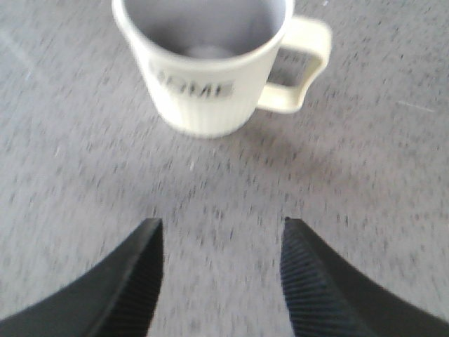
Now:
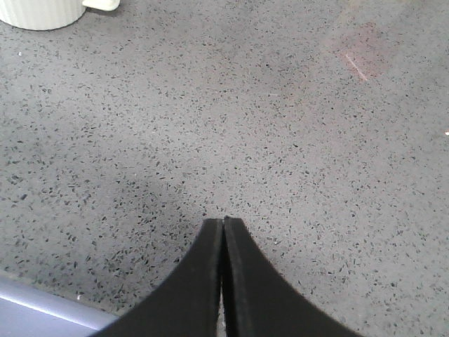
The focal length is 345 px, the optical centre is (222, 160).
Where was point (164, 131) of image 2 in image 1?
hidden
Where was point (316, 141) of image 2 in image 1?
out of view
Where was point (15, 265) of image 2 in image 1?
out of view
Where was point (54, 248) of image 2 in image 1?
out of view
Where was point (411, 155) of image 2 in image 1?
out of view
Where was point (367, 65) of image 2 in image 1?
out of view
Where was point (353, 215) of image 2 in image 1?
out of view
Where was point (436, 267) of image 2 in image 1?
out of view
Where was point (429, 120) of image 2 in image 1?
out of view
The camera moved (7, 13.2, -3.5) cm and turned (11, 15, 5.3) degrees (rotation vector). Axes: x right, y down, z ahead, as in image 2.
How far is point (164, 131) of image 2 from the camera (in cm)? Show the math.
In image 1: hidden, so can't triangulate
Estimated depth ≈ 25.3 cm
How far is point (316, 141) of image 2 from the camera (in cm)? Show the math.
In image 1: out of view, so can't triangulate
Estimated depth ≈ 28.5 cm
